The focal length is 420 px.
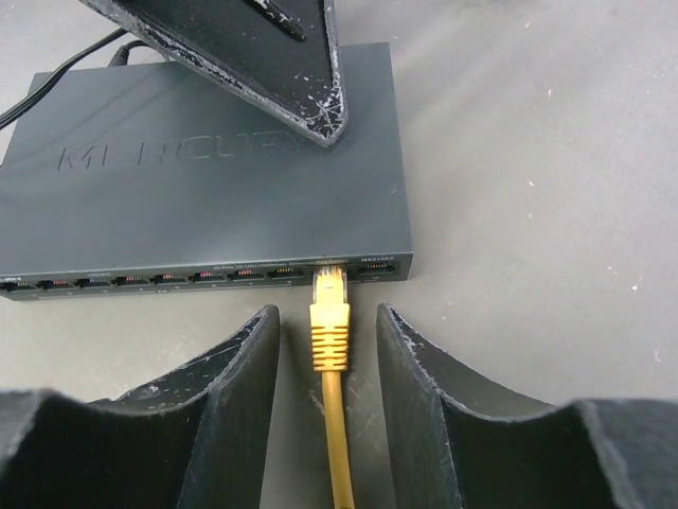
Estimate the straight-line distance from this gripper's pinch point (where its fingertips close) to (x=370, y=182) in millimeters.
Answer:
50

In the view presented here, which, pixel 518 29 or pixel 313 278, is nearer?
pixel 313 278

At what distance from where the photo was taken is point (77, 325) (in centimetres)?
16.2

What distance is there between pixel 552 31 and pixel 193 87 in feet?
0.588

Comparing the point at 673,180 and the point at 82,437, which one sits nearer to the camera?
the point at 82,437

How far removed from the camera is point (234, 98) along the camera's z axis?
17.2 centimetres

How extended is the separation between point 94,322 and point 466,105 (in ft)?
0.609

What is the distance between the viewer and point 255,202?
151mm

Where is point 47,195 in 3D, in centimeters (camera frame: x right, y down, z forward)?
(-11.2, -2.4, 15.8)

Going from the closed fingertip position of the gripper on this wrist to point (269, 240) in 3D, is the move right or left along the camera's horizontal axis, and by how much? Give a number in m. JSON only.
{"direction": "left", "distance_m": 0.020}

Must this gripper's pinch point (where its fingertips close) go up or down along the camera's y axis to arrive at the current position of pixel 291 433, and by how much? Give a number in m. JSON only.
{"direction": "down", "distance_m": 0.039}

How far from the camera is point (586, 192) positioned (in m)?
0.170

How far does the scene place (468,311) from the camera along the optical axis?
0.153 m

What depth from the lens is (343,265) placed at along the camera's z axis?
0.472 ft

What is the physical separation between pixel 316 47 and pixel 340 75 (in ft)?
0.042

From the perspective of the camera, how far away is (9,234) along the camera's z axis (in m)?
0.152

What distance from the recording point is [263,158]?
0.158 metres

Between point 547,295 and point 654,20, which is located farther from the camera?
point 654,20

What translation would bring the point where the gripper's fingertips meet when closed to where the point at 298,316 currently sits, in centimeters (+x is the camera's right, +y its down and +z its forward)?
(-1.2, 0.2, 0.7)

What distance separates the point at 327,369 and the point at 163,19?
109 millimetres

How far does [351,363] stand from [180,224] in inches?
3.12

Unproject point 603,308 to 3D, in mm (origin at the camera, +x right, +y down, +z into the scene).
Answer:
(96, 18, 149)

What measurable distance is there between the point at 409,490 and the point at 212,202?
0.375ft

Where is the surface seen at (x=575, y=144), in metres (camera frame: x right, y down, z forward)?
(0.103, -0.049, 0.180)

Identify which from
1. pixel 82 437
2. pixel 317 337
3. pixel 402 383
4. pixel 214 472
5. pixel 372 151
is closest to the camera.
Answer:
pixel 82 437

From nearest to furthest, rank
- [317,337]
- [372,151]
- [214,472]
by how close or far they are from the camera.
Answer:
[214,472], [317,337], [372,151]

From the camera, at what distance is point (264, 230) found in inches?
5.77
